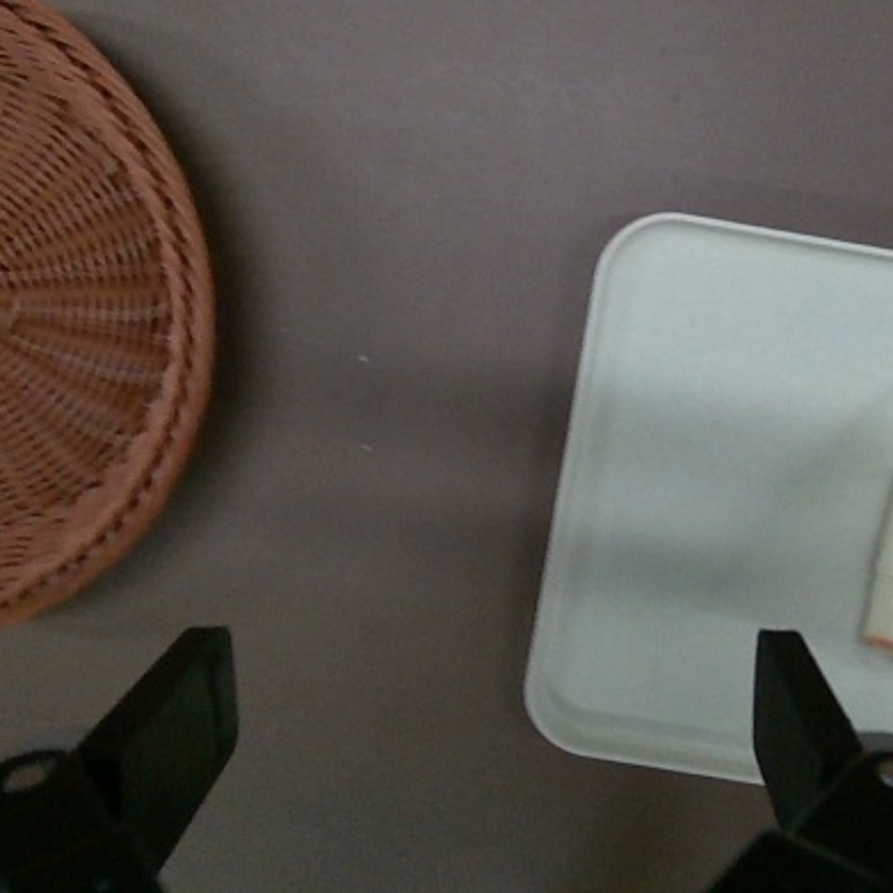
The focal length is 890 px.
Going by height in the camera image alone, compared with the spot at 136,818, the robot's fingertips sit higher.
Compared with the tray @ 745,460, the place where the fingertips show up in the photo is lower.
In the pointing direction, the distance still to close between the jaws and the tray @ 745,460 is 25.3 cm.
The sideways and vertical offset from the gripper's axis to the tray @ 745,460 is 9.8 cm right and 3.9 cm down.
